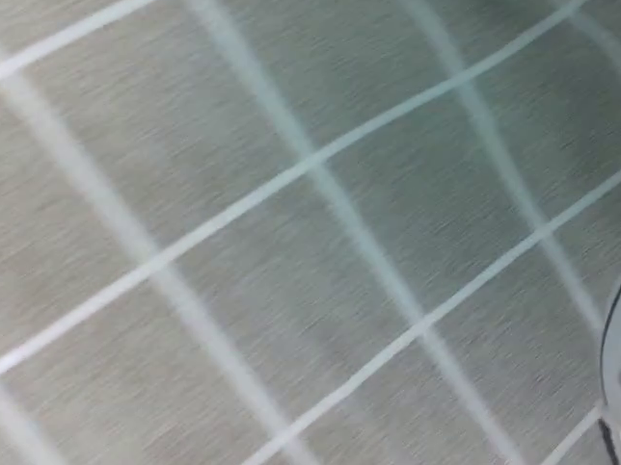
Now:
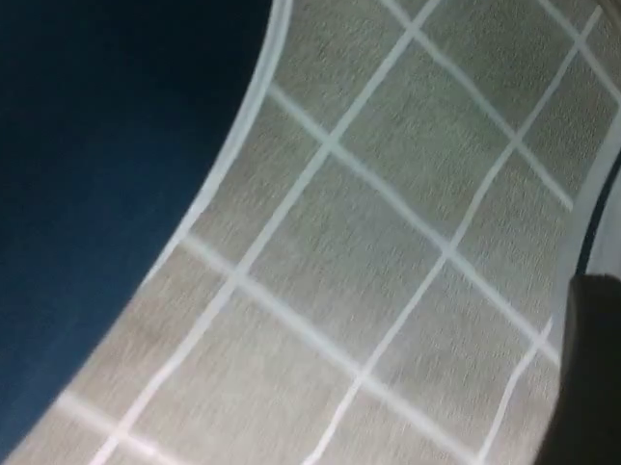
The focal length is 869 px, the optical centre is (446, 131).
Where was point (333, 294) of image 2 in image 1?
out of view
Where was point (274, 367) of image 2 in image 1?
out of view
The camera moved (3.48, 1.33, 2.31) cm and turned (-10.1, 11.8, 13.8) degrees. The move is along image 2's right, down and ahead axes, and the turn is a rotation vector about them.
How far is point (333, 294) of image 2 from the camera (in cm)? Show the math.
In image 1: out of view, so can't triangulate
Estimated depth ≈ 22.1 cm
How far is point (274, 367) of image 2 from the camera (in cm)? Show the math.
In image 1: out of view, so can't triangulate
Estimated depth ≈ 21.1 cm
